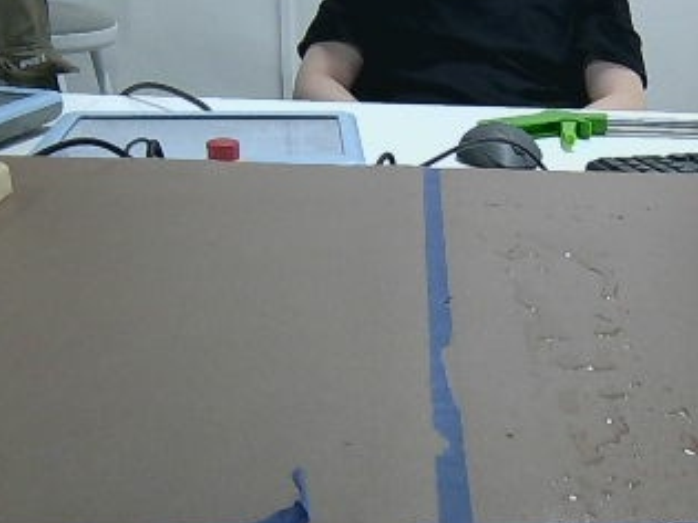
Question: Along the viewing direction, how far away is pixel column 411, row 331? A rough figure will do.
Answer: 0.42 m

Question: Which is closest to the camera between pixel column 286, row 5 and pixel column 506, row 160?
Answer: pixel column 506, row 160

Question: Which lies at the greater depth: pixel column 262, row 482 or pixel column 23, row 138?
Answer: pixel column 23, row 138

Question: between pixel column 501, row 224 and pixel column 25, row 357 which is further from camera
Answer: pixel column 501, row 224

